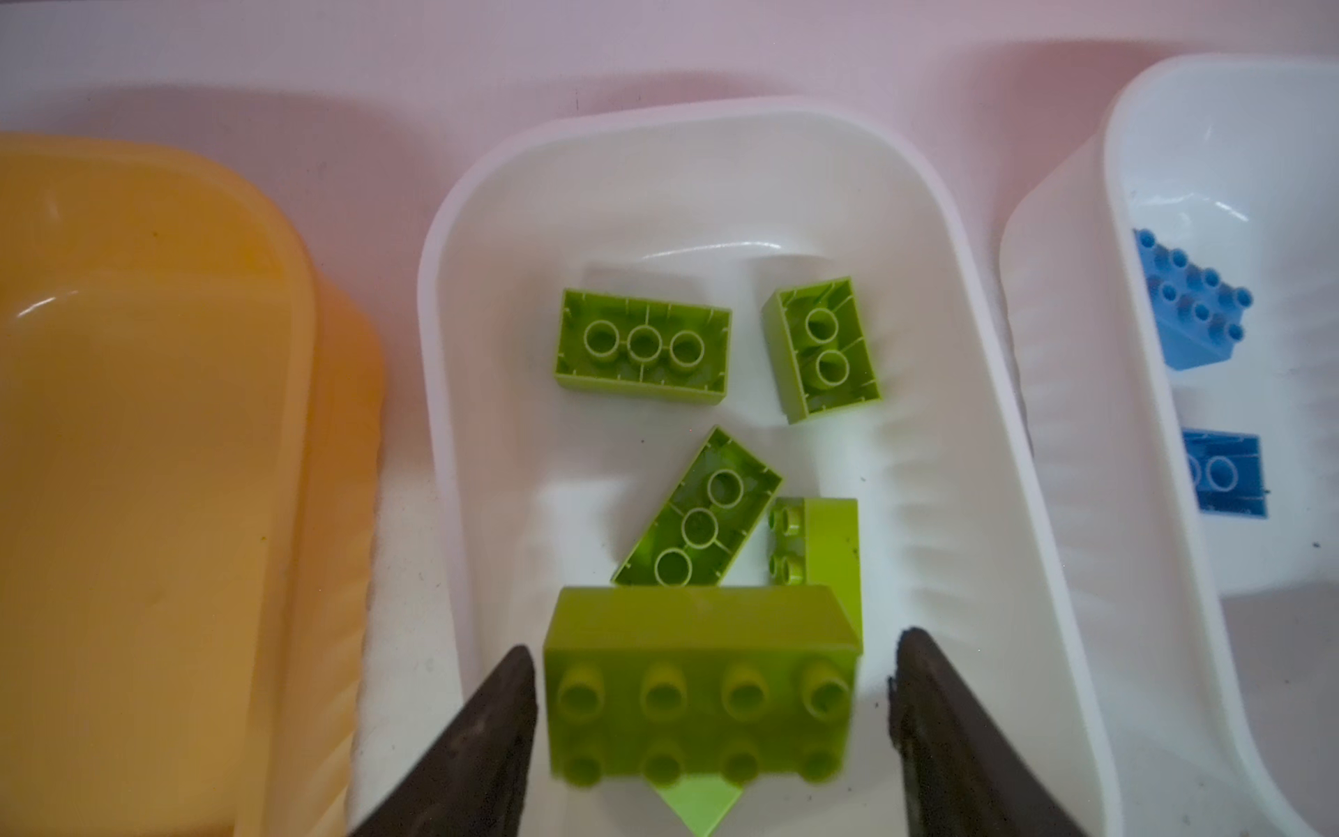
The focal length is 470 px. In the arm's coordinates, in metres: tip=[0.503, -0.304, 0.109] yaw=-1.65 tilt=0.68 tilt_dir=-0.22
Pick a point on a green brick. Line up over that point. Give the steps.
Green brick: at (685, 550)
Spot straight below the gripper: (669, 682)
Gap right in the picture ≈ 0.014 m
Gap up in the picture ≈ 0.019 m
Picture right, in the arm's axes = (cos(yaw), sin(yaw)) = (cos(-1.65), sin(-1.65)) = (-0.079, -0.997)
Picture up, in the arm's axes = (-sin(yaw), cos(yaw)) = (0.997, -0.079)
Move = gap right · picture right + gap up · picture up = 0.014 · (-0.079, -0.997) + 0.019 · (0.997, -0.079) = (0.018, -0.015) m
Target = tip + move = (0.503, -0.304) + (0.018, -0.015) = (0.521, -0.319) m
Distance to move = √(0.018² + (-0.015)²) = 0.023 m
Lined up already (within 0.02 m)? 0.023 ≥ 0.02, so no
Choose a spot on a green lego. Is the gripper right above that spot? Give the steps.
Green lego: at (634, 347)
Spot straight below the gripper: (669, 682)
Gap right in the picture ≈ -0.005 m
Gap up in the picture ≈ 0.090 m
Picture right, in the arm's axes = (cos(yaw), sin(yaw)) = (cos(-1.65), sin(-1.65)) = (-0.079, -0.997)
Picture up, in the arm's axes = (-sin(yaw), cos(yaw)) = (0.997, -0.079)
Move = gap right · picture right + gap up · picture up = -0.005 · (-0.079, -0.997) + 0.090 · (0.997, -0.079) = (0.090, -0.002) m
Target = tip + move = (0.503, -0.304) + (0.090, -0.002) = (0.593, -0.306) m
Distance to move = √(0.090² + (-0.002)²) = 0.090 m
Lined up (within 0.02 m)? 0.090 ≥ 0.02, so no
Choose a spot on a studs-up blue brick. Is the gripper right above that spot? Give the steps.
Studs-up blue brick: at (1197, 303)
Spot straight below the gripper: (669, 682)
Gap right in the picture ≈ 0.231 m
Gap up in the picture ≈ 0.112 m
Picture right, in the arm's axes = (cos(yaw), sin(yaw)) = (cos(-1.65), sin(-1.65)) = (-0.079, -0.997)
Picture up, in the arm's axes = (-sin(yaw), cos(yaw)) = (0.997, -0.079)
Move = gap right · picture right + gap up · picture up = 0.231 · (-0.079, -0.997) + 0.112 · (0.997, -0.079) = (0.093, -0.239) m
Target = tip + move = (0.503, -0.304) + (0.093, -0.239) = (0.596, -0.543) m
Distance to move = √(0.093² + (-0.239)²) = 0.256 m
Lined up (within 0.02 m)? 0.256 ≥ 0.02, so no
